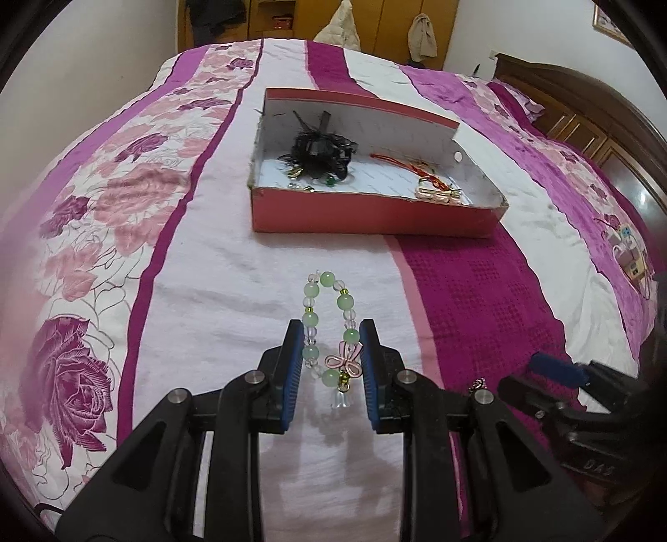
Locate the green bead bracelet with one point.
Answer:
(329, 329)

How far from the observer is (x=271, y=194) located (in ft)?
0.590

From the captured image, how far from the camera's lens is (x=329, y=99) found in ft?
0.854

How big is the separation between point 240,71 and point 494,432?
106.4cm

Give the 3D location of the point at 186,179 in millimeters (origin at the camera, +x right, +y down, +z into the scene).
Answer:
(-161, -97, 245)

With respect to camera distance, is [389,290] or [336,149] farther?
[336,149]

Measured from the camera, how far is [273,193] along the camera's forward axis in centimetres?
17.9

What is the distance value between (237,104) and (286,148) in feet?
0.790

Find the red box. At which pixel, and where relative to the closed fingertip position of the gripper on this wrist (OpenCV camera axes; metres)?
[375,217], offset (0.039, -0.075, 0.080)

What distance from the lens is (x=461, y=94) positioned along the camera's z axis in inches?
36.45

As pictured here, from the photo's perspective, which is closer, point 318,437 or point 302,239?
point 318,437

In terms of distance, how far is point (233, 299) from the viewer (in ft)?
0.543

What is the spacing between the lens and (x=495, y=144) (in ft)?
1.790

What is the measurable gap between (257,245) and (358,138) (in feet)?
0.699

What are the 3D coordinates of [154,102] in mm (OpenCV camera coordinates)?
(-481, -448, 470)

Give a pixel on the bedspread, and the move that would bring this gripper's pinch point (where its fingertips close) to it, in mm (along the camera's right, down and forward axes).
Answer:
(209, 267), offset (-90, -33, 48)

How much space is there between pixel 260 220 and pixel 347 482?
19.5cm

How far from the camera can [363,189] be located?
0.271m

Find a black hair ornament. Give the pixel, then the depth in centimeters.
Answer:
[321, 152], 25.3 centimeters

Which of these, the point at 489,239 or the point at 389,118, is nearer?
the point at 489,239

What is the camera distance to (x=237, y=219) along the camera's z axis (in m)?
0.216
